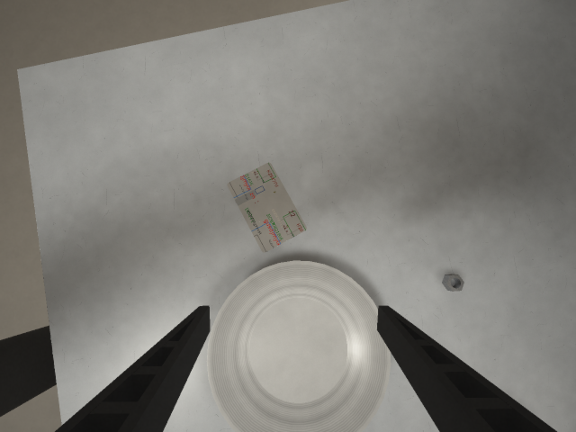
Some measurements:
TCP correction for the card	2.3 centimetres left and 4.0 centimetres up
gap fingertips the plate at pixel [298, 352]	14.3 centimetres
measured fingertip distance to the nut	21.9 centimetres
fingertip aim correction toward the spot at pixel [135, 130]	17.0 centimetres left and 12.4 centimetres up
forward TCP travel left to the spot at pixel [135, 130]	17.5 centimetres
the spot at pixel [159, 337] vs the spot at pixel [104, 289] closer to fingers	the spot at pixel [159, 337]
